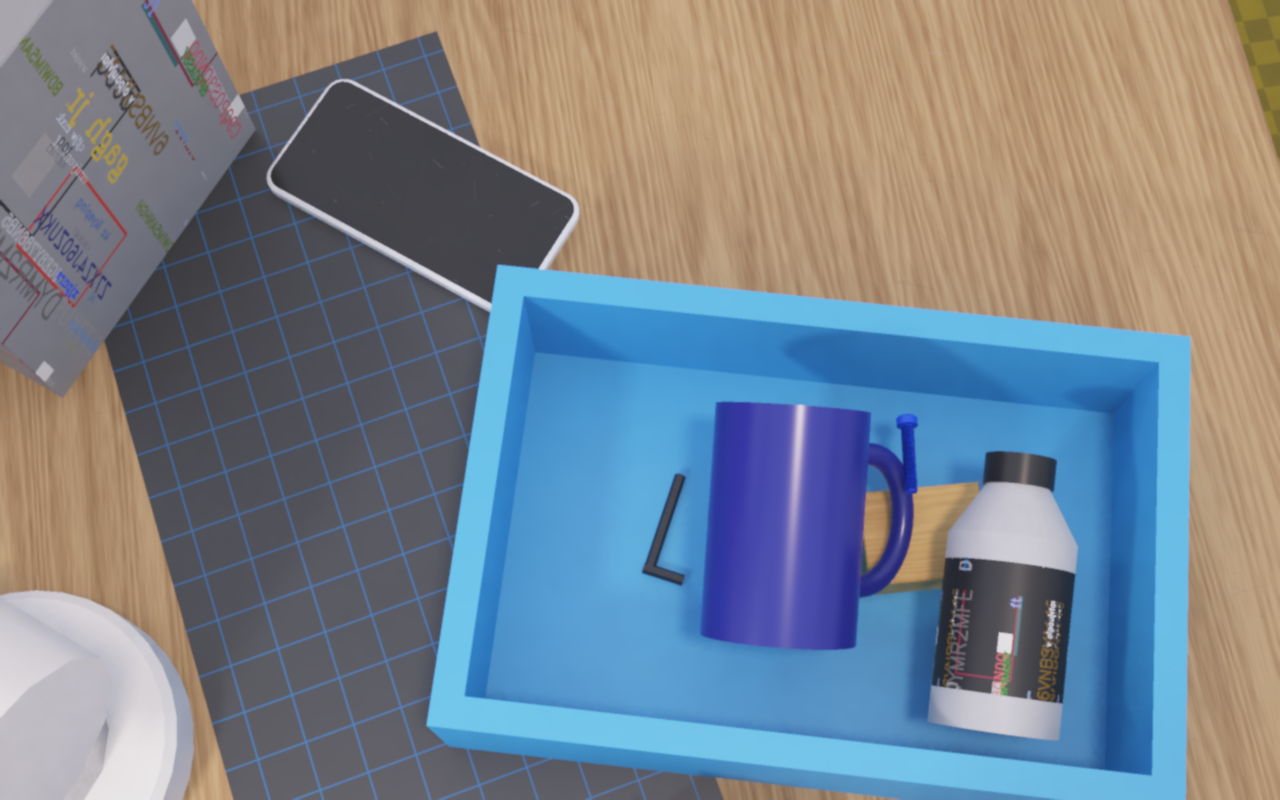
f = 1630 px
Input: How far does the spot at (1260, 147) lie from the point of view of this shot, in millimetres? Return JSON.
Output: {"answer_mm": 808}
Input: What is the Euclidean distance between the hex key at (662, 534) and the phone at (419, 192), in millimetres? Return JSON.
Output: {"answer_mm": 208}
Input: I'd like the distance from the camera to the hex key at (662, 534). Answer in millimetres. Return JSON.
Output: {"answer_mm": 741}
